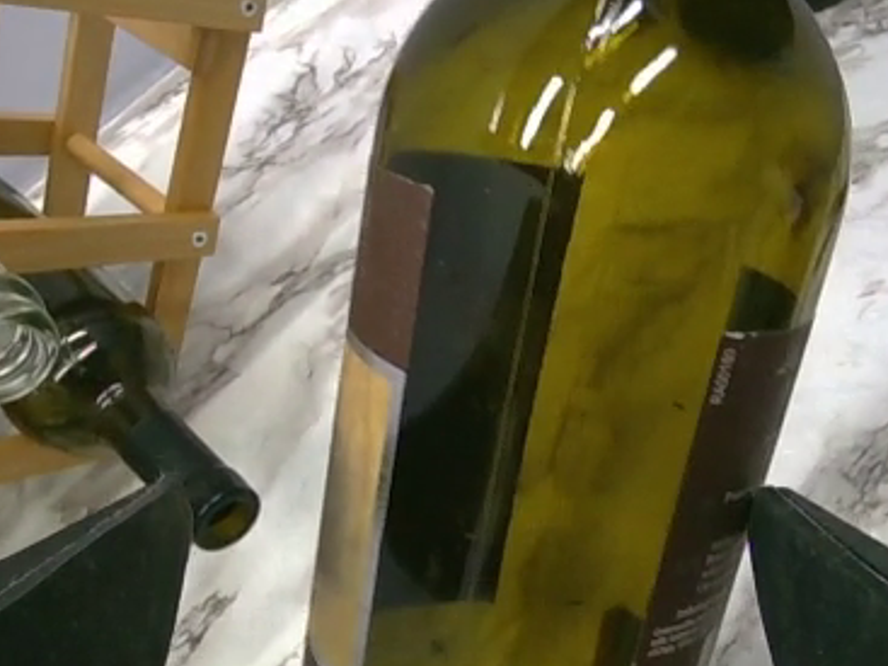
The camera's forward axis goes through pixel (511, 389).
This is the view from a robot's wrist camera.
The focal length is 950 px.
### To reach the brown label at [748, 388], what x, y, z offset in mm should be added to the fingertip position? Axes are the camera's: x right, y down, z forward.
42, -19, -10

